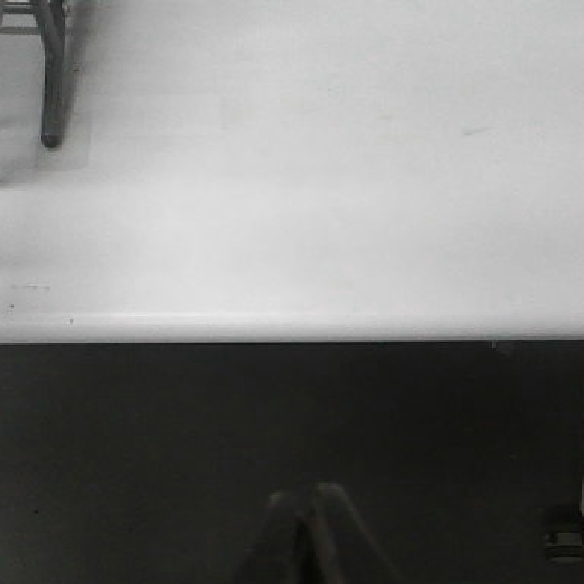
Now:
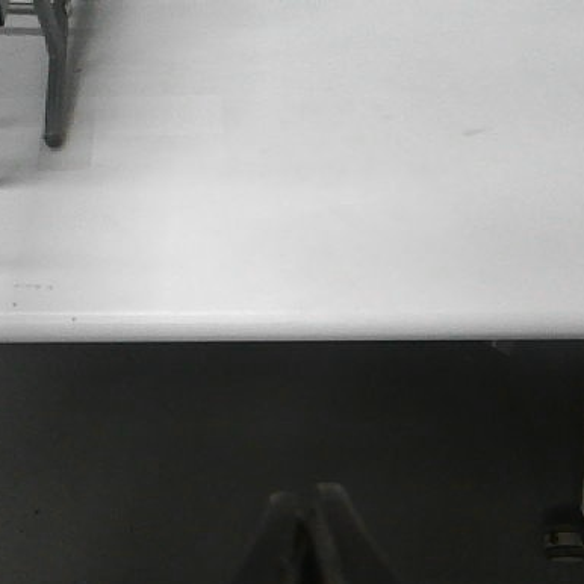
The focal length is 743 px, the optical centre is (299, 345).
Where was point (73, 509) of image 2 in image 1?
[72, 509]
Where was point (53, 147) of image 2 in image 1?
[51, 147]
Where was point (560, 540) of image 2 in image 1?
[560, 540]
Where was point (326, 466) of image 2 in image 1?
[325, 466]
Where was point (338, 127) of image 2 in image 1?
[336, 127]
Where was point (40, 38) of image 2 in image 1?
[37, 38]
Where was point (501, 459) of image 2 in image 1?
[501, 459]
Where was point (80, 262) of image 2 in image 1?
[78, 263]
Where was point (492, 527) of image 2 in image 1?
[492, 527]
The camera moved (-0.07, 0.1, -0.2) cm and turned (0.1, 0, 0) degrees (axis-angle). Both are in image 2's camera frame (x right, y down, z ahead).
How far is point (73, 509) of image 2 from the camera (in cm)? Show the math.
Match in image 1: (72, 509)
Lens distortion: small
Without the rotation = (72, 509) rotated by (-0.1, 0, 0) degrees = (72, 510)
Disparity in x = 72 − 73 = -1 px, too small to triangulate
Estimated depth ≈ 109.6 cm
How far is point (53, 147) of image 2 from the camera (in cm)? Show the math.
Match in image 1: (51, 147)
Lens distortion: small
Without the rotation = (51, 147) rotated by (-0.1, 0, 0) degrees = (51, 148)
Disparity in x = 51 − 53 = -2 px, too small to triangulate
Estimated depth ≈ 42.8 cm
